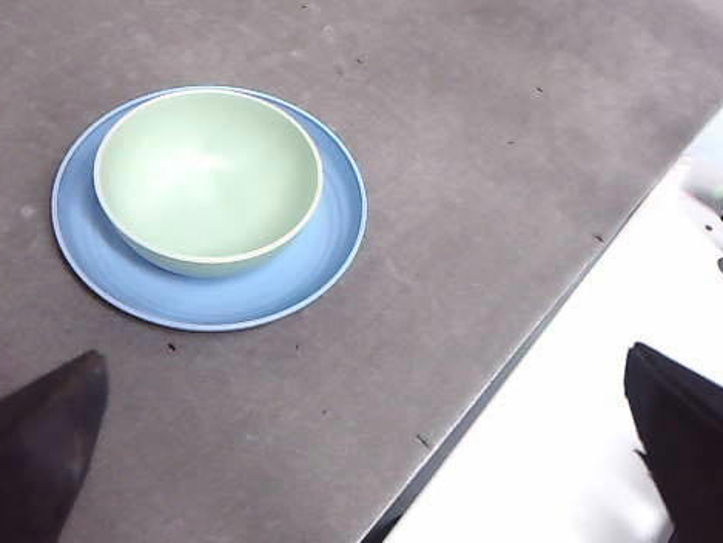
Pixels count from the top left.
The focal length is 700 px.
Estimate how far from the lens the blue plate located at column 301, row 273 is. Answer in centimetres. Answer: Maybe 46 centimetres.
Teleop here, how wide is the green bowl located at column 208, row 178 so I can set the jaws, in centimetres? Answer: Looks like 14 centimetres.
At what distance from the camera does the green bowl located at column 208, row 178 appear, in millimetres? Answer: Estimated at 499 millimetres.
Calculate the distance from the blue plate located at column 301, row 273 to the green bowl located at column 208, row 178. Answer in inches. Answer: Approximately 4 inches.
